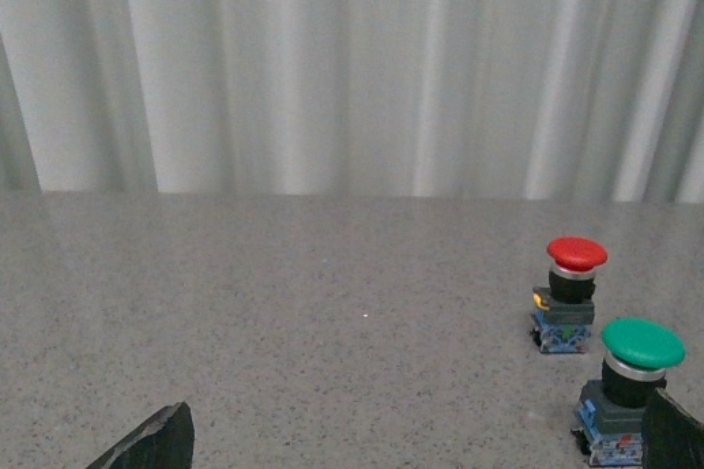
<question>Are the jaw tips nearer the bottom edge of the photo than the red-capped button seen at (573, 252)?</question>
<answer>Yes</answer>
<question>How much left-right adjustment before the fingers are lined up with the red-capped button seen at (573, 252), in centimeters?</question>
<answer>Right by 13.1 centimeters</answer>
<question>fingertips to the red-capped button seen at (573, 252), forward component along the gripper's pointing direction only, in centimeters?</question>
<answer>Around 24.2 centimeters</answer>
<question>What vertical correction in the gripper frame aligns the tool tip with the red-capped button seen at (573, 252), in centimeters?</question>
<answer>Down by 8.2 centimeters</answer>
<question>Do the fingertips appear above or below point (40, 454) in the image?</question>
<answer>Above</answer>
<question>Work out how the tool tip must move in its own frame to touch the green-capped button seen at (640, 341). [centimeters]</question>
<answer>Right by 12.8 centimeters / down by 8.2 centimeters / forward by 13.9 centimeters</answer>
